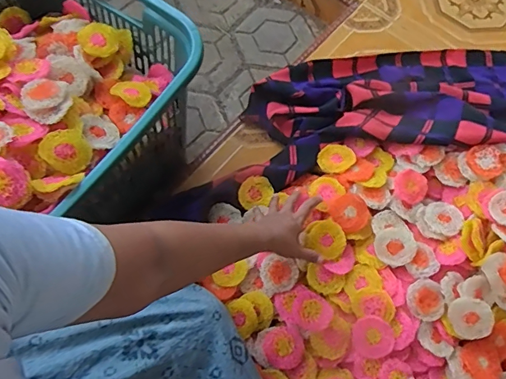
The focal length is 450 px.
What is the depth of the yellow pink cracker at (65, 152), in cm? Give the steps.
Edge pixels: (37, 152), (92, 152)
Real size ≈ 7.9 cm
Size in pixels = 92 - 37 = 55 px
Distance = focal length * real size / size in pixels = 450 * 7.9 / 55 = 64.6 cm
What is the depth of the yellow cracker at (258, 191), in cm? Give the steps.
Edge pixels: (237, 193), (274, 193)
Real size ≈ 6.8 cm
Size in pixels = 274 - 237 = 37 px
Distance = focal length * real size / size in pixels = 450 * 6.8 / 37 = 82.7 cm
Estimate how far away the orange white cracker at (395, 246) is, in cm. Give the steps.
Edge pixels: (373, 246), (417, 246)
Real size ≈ 7.4 cm
Size in pixels = 417 - 373 = 44 px
Distance = focal length * real size / size in pixels = 450 * 7.4 / 44 = 75.7 cm
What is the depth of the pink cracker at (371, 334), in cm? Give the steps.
Edge pixels: (373, 315), (373, 358)
Real size ≈ 6.9 cm
Size in pixels = 358 - 315 = 43 px
Distance = focal length * real size / size in pixels = 450 * 6.9 / 43 = 72.2 cm
